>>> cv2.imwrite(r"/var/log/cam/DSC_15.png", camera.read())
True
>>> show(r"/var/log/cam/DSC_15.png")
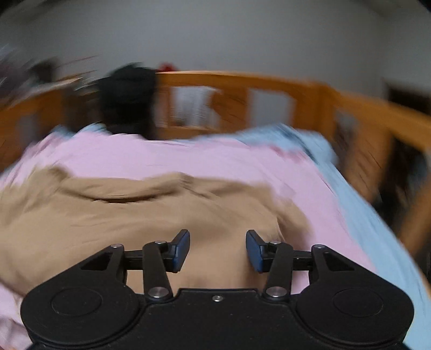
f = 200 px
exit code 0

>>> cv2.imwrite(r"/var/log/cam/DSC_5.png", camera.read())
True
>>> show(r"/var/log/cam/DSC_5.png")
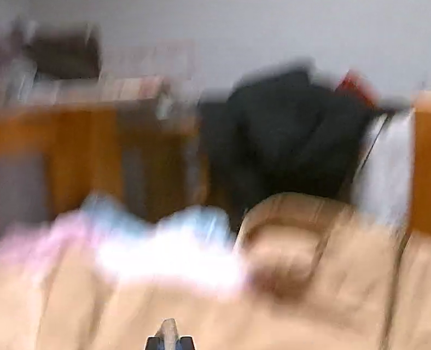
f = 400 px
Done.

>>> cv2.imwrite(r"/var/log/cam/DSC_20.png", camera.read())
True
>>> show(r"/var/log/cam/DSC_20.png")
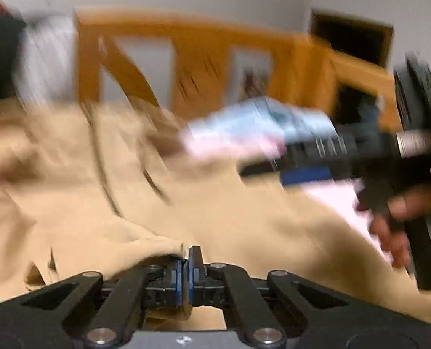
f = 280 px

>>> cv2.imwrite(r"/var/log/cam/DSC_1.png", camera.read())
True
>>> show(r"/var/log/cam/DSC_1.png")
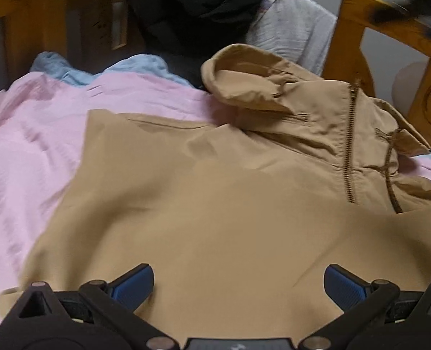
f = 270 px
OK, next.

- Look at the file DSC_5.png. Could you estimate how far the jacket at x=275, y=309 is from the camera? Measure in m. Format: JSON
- {"result_m": 0.353}
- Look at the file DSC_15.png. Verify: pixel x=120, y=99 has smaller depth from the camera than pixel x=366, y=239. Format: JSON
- {"result": false}
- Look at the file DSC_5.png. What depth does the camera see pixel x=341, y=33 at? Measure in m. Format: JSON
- {"result_m": 1.998}
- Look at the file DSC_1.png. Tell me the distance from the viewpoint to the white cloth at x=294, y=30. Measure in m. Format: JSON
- {"result_m": 0.684}
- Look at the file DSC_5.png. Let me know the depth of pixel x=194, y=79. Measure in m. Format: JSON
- {"result_m": 2.522}
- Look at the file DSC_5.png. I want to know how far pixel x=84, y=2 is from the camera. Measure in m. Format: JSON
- {"result_m": 2.941}
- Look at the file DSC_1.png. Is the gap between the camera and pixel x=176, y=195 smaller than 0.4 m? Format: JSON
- {"result": true}
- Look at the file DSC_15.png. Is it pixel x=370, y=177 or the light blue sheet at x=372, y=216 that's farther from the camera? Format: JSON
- {"result": "pixel x=370, y=177"}
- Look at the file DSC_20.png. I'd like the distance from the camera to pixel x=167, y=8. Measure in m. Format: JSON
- {"result_m": 1.828}
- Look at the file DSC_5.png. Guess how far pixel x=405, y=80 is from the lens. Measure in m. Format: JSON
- {"result_m": 1.855}
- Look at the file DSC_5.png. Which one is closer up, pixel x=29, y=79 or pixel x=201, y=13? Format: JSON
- {"result": "pixel x=29, y=79"}
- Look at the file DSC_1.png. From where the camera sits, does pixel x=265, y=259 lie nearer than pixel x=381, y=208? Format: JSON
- {"result": true}
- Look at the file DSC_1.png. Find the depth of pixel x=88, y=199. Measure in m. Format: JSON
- {"result_m": 0.166}
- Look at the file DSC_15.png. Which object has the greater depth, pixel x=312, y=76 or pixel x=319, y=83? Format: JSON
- {"result": "pixel x=312, y=76"}
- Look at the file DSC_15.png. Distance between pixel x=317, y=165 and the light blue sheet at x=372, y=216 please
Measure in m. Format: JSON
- {"result_m": 0.219}
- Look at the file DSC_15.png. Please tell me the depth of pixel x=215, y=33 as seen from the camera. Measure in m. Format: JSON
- {"result_m": 1.713}
